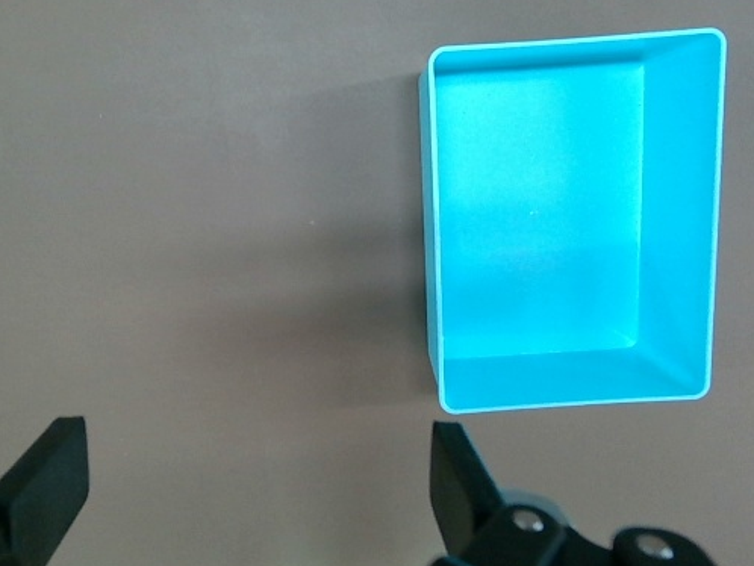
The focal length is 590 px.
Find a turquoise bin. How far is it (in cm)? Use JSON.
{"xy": [570, 152], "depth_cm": 56.8}
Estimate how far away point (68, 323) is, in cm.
61.7
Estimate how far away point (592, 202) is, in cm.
57.3
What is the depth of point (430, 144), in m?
0.470
